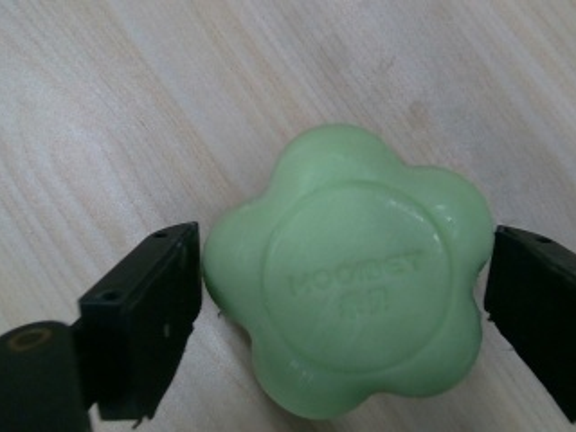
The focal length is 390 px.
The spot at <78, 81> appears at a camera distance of 11.5 centimeters.
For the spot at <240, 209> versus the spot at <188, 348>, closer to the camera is the spot at <240, 209>.
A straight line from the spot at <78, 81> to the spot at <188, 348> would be 8.4 centimeters long.
